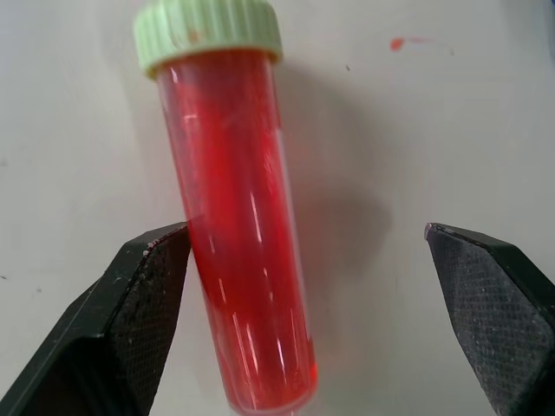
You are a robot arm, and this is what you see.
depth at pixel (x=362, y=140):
0.117 m.
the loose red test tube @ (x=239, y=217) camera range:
0.085 m.
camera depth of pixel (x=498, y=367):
0.069 m.
